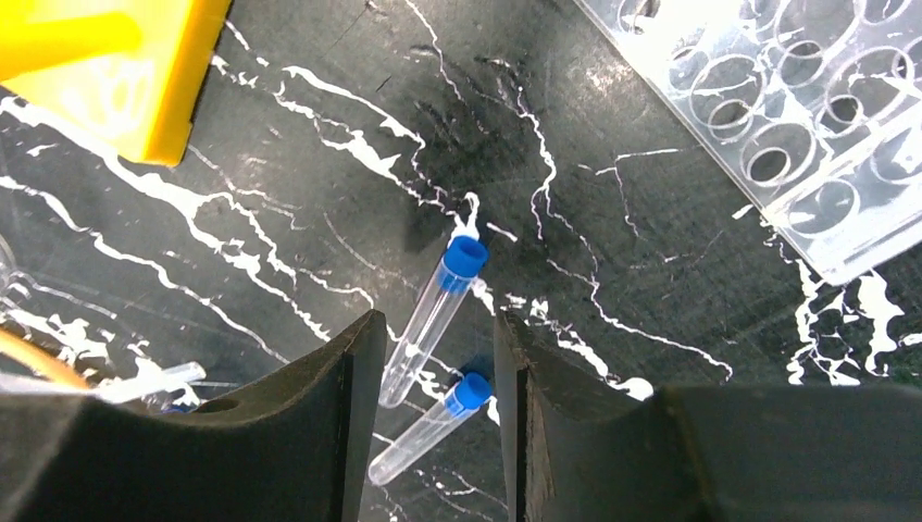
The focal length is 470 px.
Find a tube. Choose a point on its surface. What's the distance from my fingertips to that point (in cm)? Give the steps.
Where the fingertips would meet: at (436, 321), depth ≈ 14.9 cm
Tube: at (465, 256), depth ≈ 15.0 cm
Forward = object depth − fingertip depth = 15.0 − 14.9 = 0.1 cm
Right of the fingertips ≈ 0.9 cm
Down from the fingertips ≈ -2.1 cm
Distance = √(forward² + right² + down²) = √(0.1² + 0.9² + (-2.1)²) = 2.3 cm
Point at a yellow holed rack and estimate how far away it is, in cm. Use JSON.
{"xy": [126, 57], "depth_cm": 12.0}
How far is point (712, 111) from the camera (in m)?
0.13
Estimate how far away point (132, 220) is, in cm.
16.5
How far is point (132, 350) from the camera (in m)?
0.20
